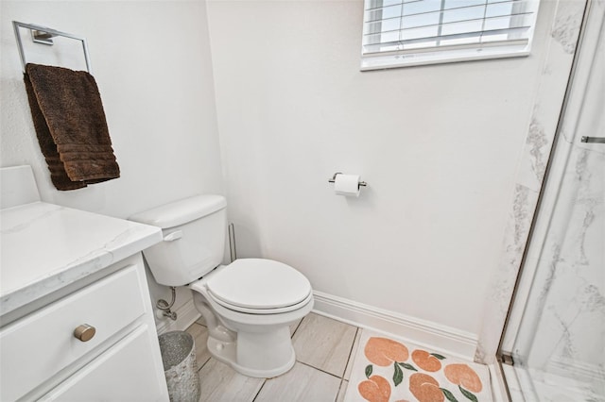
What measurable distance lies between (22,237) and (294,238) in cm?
114

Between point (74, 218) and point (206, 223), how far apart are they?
22.4 inches

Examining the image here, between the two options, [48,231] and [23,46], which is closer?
[48,231]

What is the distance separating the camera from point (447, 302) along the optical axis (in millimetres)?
1332

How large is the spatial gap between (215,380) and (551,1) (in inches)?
76.6

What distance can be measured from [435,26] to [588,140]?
26.0 inches

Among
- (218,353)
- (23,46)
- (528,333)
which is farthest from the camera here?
(218,353)

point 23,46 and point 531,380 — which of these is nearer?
point 23,46

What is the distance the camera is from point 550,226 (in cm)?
104

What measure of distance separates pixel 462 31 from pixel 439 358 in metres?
1.44

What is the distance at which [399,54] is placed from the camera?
1166 millimetres

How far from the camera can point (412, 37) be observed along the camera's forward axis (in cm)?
114

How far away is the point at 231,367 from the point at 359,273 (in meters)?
0.78

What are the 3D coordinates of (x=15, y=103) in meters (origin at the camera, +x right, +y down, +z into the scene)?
(-0.87, -0.30, 0.84)

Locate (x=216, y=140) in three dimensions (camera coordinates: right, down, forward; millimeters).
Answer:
(-493, -351, 1607)

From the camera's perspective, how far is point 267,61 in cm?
139

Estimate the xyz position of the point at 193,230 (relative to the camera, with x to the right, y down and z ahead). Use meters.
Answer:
(-0.48, 0.13, 1.23)

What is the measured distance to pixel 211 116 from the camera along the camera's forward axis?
1551 mm

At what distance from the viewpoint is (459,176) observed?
3.84 ft

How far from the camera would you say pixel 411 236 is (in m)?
1.32

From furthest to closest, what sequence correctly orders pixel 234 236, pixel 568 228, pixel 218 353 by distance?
pixel 234 236 → pixel 218 353 → pixel 568 228

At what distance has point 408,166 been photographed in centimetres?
124
